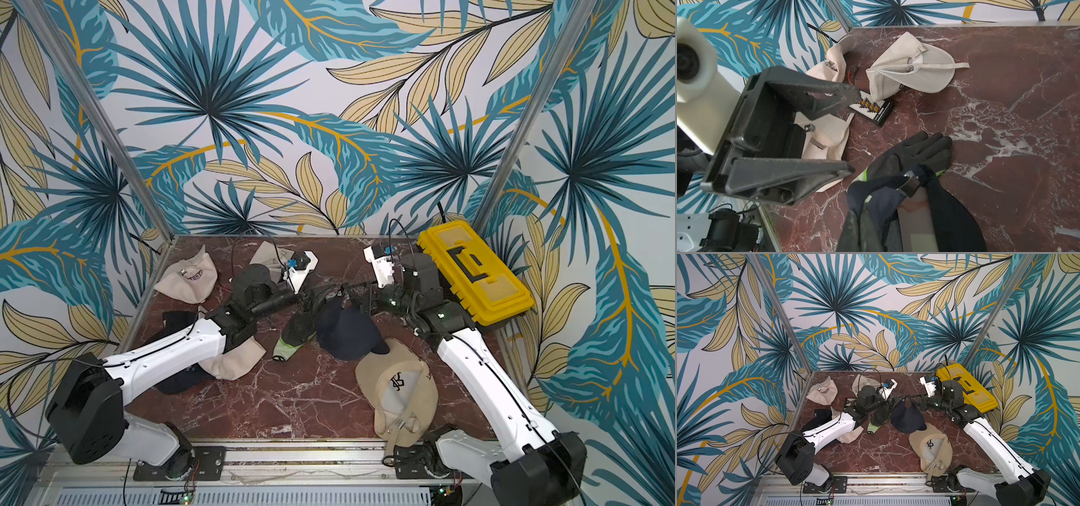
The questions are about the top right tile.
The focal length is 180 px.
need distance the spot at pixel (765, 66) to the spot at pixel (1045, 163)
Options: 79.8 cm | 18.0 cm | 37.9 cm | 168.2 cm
79.8 cm
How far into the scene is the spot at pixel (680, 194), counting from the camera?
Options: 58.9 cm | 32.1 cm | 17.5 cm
17.5 cm
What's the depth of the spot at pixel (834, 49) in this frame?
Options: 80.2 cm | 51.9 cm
51.9 cm
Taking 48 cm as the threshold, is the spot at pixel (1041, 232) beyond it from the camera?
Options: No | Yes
No
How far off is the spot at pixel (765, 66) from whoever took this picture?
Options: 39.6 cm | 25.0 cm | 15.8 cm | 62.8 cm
62.8 cm
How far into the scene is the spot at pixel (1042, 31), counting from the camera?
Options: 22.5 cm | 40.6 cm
40.6 cm
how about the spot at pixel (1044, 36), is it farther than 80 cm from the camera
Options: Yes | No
No
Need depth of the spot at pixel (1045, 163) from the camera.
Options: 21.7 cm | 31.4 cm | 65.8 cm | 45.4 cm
31.4 cm
